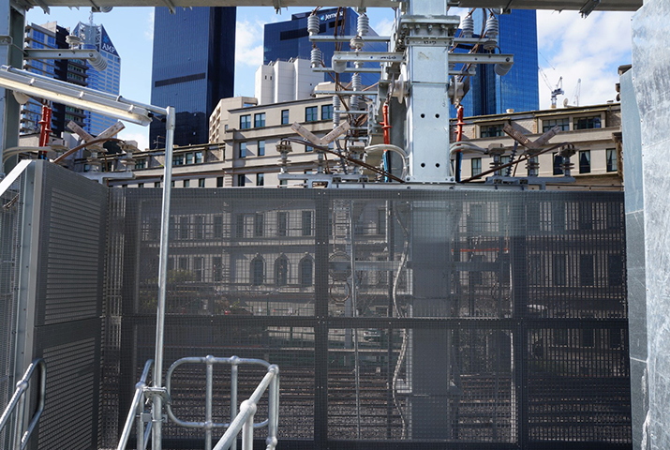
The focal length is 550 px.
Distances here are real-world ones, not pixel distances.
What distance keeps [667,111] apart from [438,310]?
3.34 m

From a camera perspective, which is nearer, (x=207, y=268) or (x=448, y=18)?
(x=207, y=268)

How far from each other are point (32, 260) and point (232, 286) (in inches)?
85.4

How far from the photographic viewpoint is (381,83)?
40.3 ft

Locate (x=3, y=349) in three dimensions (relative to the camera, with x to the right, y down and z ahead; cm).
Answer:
(-317, 119, 522)

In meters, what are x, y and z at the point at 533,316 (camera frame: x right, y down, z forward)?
(2.38, 1.10, 6.54)

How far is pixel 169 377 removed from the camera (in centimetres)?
591

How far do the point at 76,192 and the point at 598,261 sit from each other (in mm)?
6241

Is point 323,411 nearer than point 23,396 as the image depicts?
No

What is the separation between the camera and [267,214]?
6695mm

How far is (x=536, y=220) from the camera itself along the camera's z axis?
263 inches

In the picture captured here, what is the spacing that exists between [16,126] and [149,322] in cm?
590

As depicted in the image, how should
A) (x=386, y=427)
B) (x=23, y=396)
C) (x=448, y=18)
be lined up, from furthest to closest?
(x=448, y=18), (x=386, y=427), (x=23, y=396)

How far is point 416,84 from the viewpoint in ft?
27.5

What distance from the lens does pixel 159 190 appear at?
6.90 metres

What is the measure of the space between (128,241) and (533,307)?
5042mm

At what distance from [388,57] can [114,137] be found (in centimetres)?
963

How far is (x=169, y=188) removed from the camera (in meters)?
5.04

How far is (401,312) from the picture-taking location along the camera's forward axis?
6.47 m

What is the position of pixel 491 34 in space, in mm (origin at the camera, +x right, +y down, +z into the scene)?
(3149, -3838, 10984)

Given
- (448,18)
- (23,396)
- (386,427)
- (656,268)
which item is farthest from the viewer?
(448,18)

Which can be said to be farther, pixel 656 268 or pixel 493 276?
pixel 493 276

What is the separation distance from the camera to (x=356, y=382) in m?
6.44
